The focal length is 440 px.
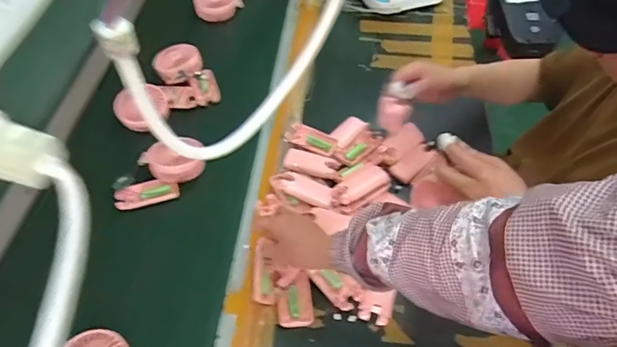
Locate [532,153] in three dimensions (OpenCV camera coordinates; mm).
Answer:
(377, -34, 748)

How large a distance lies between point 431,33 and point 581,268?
3.005ft

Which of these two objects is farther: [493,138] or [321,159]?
[493,138]

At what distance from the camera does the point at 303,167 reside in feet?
2.616

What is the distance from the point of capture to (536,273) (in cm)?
30.5

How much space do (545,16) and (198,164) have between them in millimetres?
551

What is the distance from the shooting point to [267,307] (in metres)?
0.660

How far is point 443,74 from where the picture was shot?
0.749 meters

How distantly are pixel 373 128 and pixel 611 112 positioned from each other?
393 millimetres

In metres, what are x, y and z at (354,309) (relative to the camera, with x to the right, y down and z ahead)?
(0.068, 0.200, 0.656)

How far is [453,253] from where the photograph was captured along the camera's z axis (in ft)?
1.249

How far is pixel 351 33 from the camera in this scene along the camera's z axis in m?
1.101

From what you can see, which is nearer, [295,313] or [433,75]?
[295,313]

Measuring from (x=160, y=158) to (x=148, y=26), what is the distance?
870mm

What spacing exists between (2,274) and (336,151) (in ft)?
2.065

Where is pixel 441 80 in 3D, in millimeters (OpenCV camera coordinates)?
(224, -156, 749)

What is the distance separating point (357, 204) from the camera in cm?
73.7

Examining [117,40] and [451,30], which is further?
[451,30]

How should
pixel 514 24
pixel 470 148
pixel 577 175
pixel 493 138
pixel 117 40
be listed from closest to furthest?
pixel 117 40, pixel 514 24, pixel 470 148, pixel 577 175, pixel 493 138

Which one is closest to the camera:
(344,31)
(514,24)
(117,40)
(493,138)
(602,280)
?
(117,40)

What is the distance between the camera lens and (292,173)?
761mm

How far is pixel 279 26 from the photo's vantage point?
3.927 feet

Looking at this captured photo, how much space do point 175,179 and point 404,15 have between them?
2.350 ft
